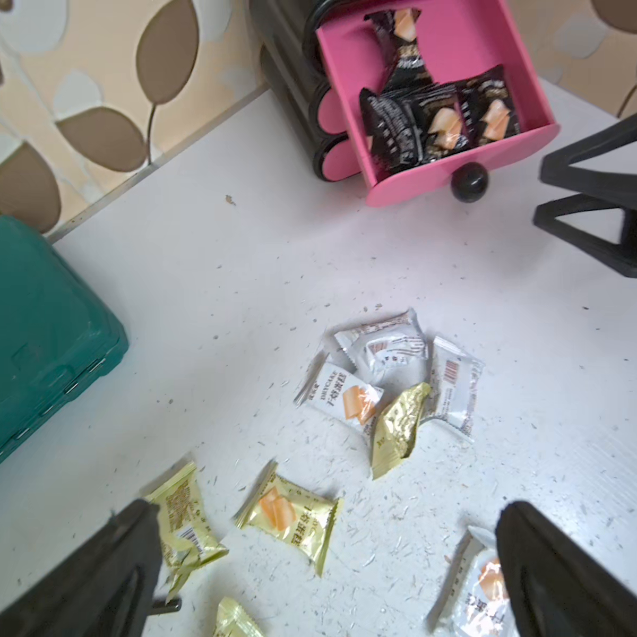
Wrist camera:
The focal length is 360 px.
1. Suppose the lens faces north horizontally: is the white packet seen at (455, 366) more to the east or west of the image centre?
east
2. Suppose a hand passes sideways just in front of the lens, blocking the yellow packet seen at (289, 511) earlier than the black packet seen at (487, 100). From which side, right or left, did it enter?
left
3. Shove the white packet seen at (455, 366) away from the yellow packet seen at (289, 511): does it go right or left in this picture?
right
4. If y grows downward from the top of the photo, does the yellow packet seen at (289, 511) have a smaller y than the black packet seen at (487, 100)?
no
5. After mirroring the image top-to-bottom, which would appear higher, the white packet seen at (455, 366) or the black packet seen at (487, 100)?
the white packet
